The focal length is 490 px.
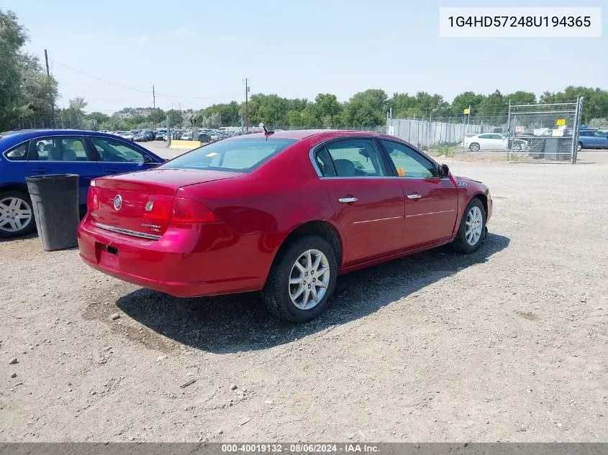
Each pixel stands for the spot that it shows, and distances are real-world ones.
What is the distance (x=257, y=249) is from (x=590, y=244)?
17.5 ft

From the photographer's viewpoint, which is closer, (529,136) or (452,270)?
(452,270)

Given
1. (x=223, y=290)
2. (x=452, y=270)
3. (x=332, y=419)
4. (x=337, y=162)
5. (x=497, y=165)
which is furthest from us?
(x=497, y=165)

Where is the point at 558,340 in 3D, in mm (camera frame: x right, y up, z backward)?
(1975, -876, -3799)

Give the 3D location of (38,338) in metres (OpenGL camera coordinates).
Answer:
(-2.07, -0.86, -3.81)

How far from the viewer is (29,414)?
286 cm

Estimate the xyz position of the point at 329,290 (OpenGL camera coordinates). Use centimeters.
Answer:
(23, -55, -427)

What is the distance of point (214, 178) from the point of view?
375 cm

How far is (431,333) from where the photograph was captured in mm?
3908

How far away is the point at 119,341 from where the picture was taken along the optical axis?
377 centimetres

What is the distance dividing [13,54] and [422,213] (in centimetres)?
3857

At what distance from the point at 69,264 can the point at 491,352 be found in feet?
15.3

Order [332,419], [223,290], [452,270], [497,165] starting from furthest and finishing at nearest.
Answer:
[497,165] → [452,270] → [223,290] → [332,419]

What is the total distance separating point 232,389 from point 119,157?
596 centimetres

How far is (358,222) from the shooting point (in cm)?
445

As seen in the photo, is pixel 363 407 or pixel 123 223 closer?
pixel 363 407

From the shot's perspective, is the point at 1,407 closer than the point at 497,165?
Yes

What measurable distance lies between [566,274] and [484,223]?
133 centimetres

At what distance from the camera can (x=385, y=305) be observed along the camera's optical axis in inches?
177

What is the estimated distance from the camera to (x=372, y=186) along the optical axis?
4.65 m

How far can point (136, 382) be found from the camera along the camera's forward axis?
10.5 ft

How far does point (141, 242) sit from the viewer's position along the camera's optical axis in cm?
359

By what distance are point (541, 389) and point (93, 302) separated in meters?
3.73
